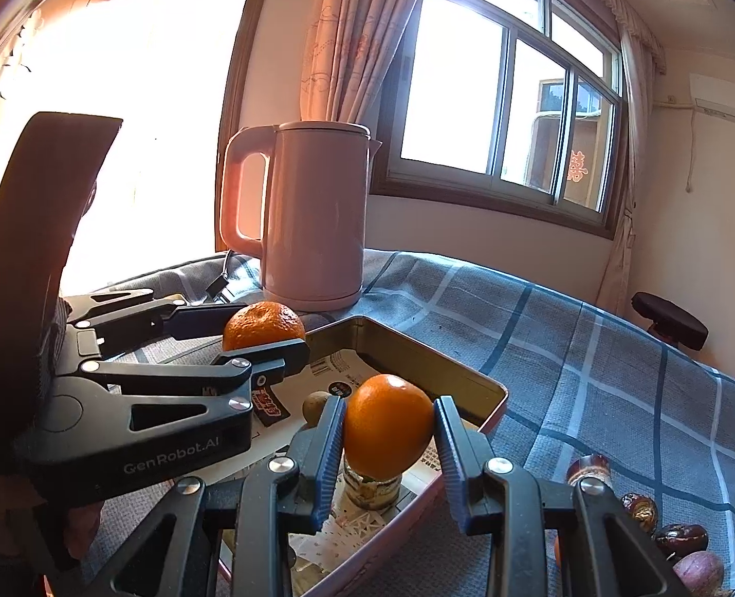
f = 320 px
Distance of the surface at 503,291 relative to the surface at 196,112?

It comes to 107.8 cm.

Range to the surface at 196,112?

Close to 81.5 cm.

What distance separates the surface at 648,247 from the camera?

It's 161.4 cm away.

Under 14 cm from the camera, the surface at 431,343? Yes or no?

no

